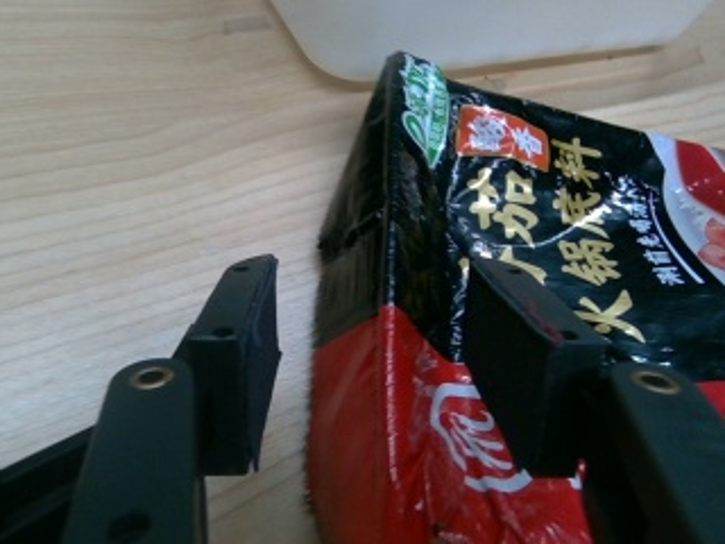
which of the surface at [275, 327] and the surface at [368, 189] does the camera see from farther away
The surface at [368, 189].

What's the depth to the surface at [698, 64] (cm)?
27.8 centimeters.

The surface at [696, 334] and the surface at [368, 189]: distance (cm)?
10.4 centimeters.

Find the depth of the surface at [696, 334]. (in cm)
14.9 centimeters.

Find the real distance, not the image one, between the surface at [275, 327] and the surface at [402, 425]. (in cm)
3.1 centimeters.

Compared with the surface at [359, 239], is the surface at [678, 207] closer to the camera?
No.

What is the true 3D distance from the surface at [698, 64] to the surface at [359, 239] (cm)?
25.7 centimeters.

